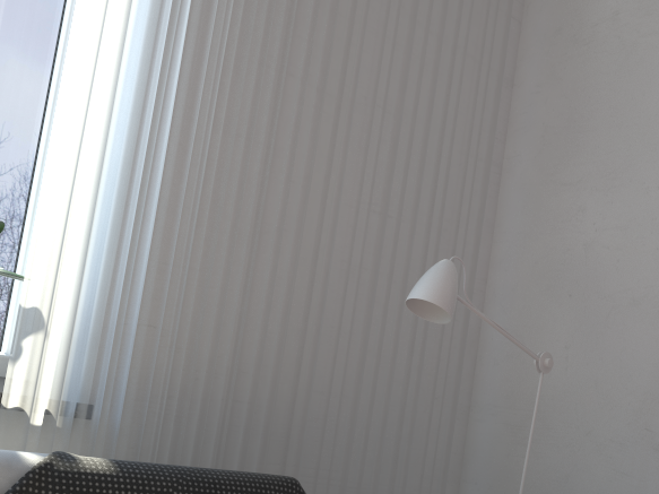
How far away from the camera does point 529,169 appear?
2.96 meters

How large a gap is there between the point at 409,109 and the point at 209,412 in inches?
38.3

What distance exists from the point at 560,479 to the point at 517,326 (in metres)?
0.47

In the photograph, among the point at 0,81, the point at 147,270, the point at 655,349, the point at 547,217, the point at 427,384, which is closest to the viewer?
the point at 147,270

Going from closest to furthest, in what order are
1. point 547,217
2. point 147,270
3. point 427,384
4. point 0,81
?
point 147,270 → point 0,81 → point 427,384 → point 547,217

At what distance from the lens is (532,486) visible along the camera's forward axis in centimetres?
268

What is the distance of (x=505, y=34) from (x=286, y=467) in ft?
4.62

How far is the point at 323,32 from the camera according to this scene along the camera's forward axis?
2488 mm

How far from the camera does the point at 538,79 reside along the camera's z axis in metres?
3.02

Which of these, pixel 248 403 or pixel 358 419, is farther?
pixel 358 419

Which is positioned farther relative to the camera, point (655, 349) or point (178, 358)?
point (655, 349)

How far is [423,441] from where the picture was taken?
266 centimetres

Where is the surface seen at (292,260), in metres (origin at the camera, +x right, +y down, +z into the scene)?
(-0.09, 0.03, 2.39)

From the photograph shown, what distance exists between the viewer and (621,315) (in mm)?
2597

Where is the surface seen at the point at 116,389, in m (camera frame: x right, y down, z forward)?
(-0.43, 0.29, 2.08)

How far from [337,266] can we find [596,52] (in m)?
1.03

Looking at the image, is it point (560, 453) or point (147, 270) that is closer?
point (147, 270)

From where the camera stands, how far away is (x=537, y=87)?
3.01 metres

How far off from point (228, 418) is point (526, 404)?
3.04 feet

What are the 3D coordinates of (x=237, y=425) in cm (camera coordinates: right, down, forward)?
(-21, 41, 229)

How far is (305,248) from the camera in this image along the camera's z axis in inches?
96.1

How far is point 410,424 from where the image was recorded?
8.62 feet

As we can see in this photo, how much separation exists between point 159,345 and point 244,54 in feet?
2.23
